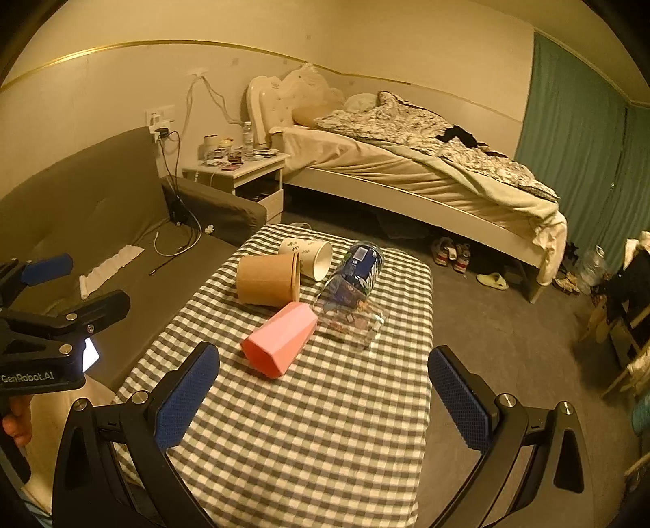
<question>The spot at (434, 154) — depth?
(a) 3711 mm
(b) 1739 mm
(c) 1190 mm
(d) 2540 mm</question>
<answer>c</answer>
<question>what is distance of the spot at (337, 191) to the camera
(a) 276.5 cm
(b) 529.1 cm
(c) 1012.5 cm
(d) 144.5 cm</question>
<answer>d</answer>
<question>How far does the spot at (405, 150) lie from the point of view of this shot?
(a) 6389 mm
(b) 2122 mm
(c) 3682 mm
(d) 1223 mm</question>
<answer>d</answer>
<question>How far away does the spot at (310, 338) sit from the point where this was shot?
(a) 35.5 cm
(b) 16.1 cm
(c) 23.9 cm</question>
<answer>a</answer>
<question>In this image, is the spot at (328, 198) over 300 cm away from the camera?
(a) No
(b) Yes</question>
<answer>a</answer>
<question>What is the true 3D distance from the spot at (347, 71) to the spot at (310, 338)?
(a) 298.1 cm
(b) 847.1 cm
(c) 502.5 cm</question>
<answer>a</answer>
